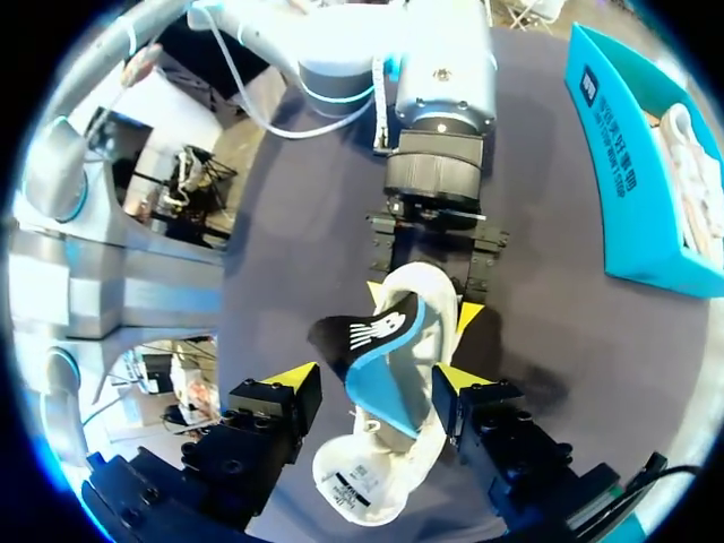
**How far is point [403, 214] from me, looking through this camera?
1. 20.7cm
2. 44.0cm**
1.

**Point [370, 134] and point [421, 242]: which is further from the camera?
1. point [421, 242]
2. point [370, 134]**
2.

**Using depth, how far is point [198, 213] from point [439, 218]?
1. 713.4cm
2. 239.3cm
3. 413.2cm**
2.

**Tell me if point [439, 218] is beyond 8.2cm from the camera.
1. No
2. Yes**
2.

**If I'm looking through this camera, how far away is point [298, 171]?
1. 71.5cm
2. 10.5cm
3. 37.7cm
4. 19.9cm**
3.

